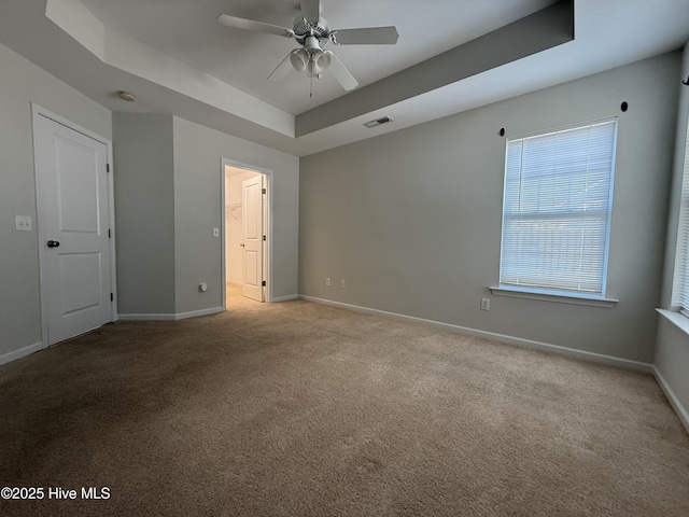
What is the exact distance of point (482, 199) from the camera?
3031 mm

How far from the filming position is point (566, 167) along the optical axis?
8.46ft

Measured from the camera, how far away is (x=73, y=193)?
283 cm

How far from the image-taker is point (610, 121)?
235 cm

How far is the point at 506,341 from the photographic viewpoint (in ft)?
9.52

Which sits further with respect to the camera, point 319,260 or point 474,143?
point 319,260

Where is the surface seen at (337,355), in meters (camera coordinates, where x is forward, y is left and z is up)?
(2.51, 0.06, -0.90)

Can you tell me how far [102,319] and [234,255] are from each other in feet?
10.8

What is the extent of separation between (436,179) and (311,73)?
72.9 inches

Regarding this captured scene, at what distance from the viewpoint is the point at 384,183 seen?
3826 millimetres

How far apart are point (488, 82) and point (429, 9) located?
2.83ft

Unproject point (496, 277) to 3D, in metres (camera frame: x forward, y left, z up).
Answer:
(2.98, -1.67, -0.21)

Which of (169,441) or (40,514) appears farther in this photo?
(169,441)

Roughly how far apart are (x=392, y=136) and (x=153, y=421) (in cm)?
383

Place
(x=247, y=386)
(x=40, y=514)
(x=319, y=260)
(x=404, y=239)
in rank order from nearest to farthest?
(x=40, y=514)
(x=247, y=386)
(x=404, y=239)
(x=319, y=260)

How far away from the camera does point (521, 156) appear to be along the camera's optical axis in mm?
2816

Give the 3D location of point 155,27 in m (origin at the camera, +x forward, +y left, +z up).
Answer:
(2.33, 1.62, 1.98)

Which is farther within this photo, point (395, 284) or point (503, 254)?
point (395, 284)

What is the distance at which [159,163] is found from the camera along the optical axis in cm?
340

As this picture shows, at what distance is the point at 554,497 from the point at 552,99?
10.2 ft

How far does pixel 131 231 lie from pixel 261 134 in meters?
2.11

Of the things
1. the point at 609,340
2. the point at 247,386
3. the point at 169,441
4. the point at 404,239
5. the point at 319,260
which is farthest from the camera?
the point at 319,260

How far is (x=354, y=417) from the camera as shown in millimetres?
1633
